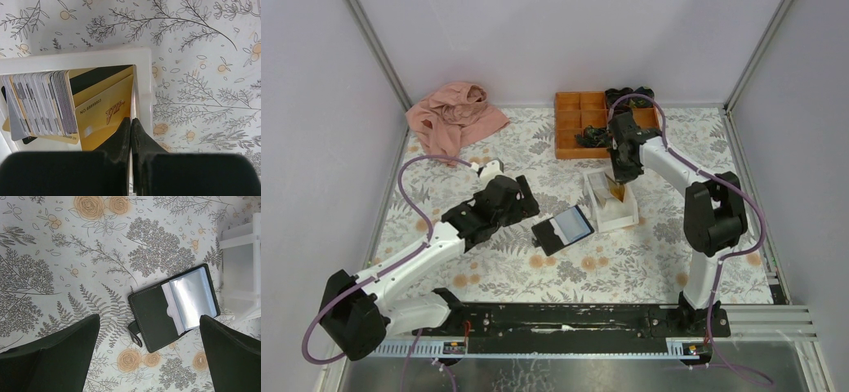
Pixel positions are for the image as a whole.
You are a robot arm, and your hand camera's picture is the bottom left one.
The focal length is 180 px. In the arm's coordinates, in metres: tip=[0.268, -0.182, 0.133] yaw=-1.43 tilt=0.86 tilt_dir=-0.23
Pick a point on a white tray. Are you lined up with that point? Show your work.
White tray: pixel (239, 277)
Where the gripper would land if lowered vertically: (118, 301)
Gap right in the image ~ 0.195 m
Gap up in the image ~ 0.037 m
Image right, in the arm's axes = (cos(yaw), sin(yaw)) = (cos(-1.43), sin(-1.43)) = (0.140, -0.990)
Image up, in the arm's axes = (-sin(yaw), cos(yaw)) = (0.990, 0.140)
Move = gap right * image right + gap up * image up = 0.195 * (0.140, -0.990) + 0.037 * (0.990, 0.140) = (0.064, -0.188) m
Target = tip + move = (0.268, -0.182) + (0.064, -0.188) = (0.332, -0.370) m
Distance to move = sqrt(0.064**2 + (-0.188)**2) = 0.199 m
Lined up (within 0.02 m)? 0.199 >= 0.02, so no
